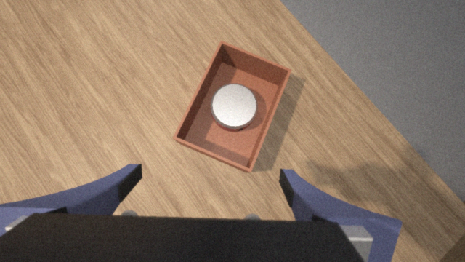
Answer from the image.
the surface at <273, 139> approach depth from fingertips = 11in.
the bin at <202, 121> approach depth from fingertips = 11in.
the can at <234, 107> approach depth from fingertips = 10in.
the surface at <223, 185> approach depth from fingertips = 9in.
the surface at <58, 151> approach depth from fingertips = 10in.
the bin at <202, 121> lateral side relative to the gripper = Left.
